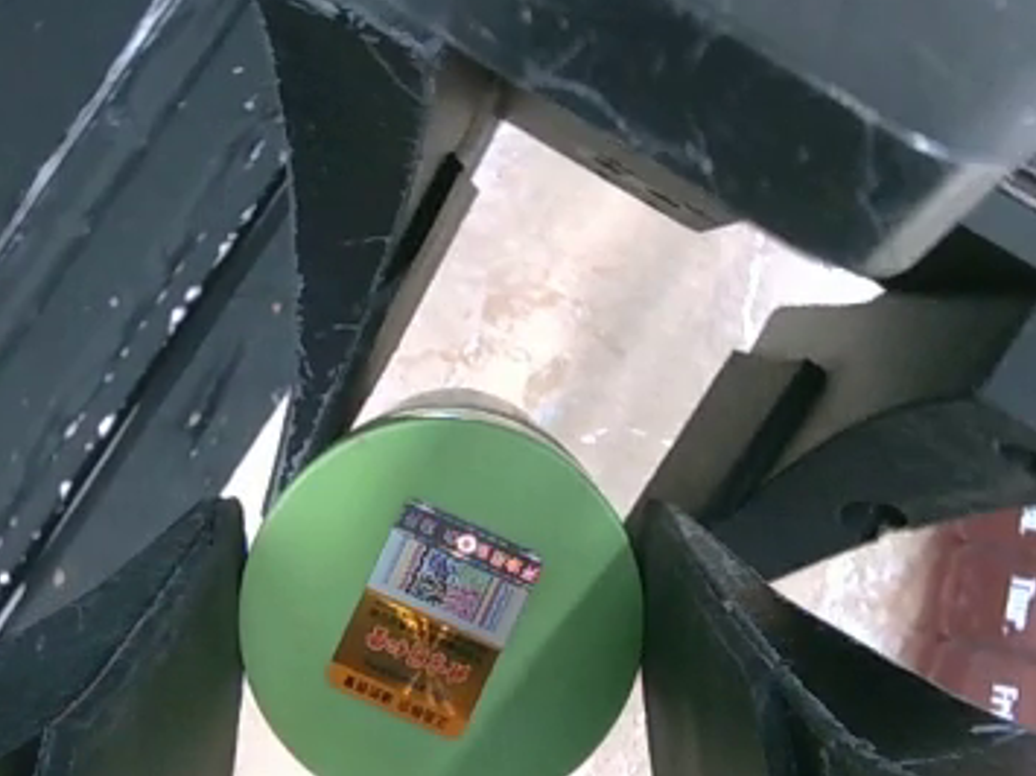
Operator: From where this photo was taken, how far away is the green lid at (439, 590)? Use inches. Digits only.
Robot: 5.5
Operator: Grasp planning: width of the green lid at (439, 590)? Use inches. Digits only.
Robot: 1.9
